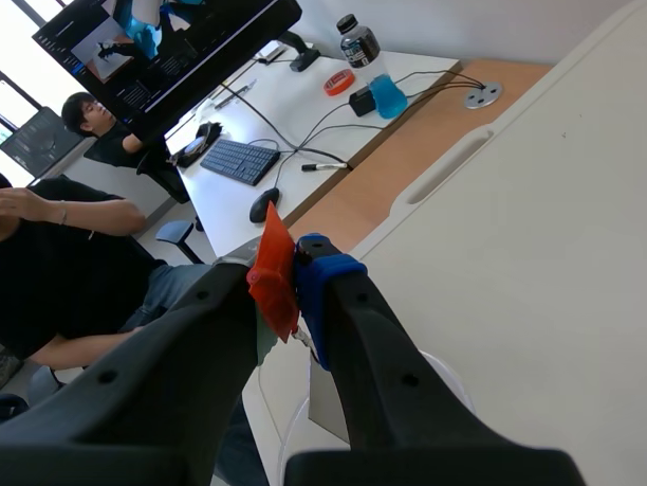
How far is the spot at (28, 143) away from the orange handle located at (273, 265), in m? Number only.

3.413

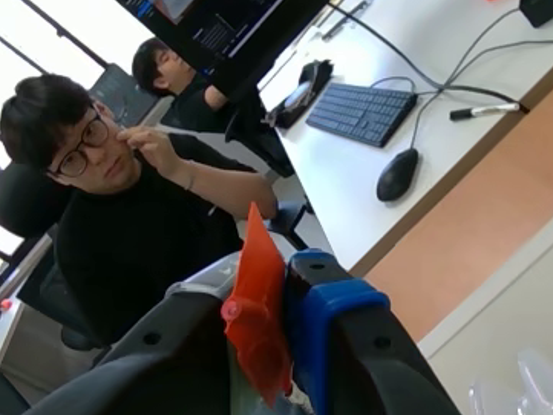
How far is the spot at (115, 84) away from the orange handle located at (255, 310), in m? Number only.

3.363

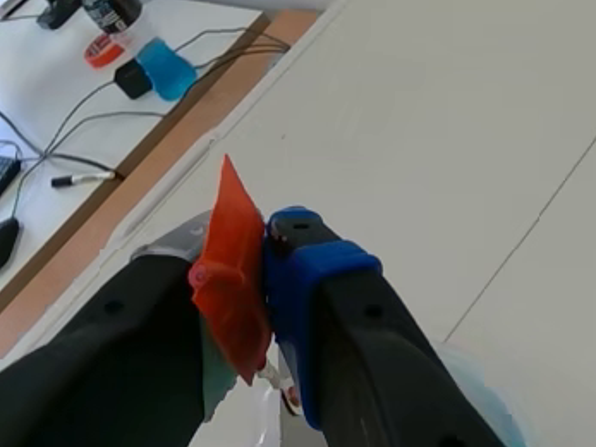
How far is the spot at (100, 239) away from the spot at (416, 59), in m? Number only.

0.587

